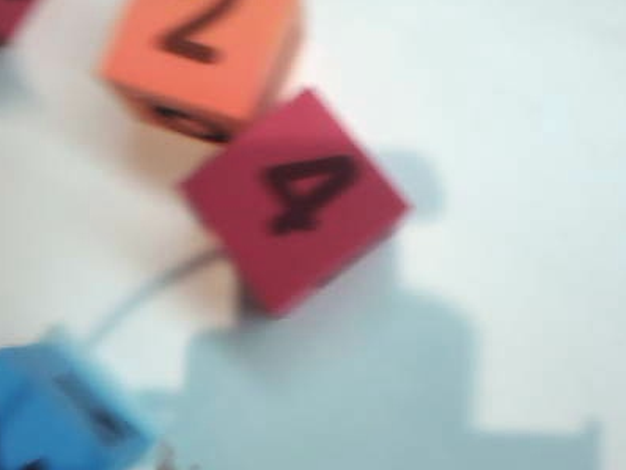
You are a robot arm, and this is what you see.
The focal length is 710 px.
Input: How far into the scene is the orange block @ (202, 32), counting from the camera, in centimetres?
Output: About 21.8 cm.
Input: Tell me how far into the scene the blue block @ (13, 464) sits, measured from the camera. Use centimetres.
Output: Around 19.8 cm.
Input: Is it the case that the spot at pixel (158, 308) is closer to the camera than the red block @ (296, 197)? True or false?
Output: False
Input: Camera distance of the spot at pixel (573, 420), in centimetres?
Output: About 24.5 cm from the camera.
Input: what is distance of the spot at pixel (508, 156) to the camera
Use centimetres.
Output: I'd estimate 26.0 cm.
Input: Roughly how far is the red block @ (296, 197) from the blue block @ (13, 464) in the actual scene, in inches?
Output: My estimate is 4.4 in.
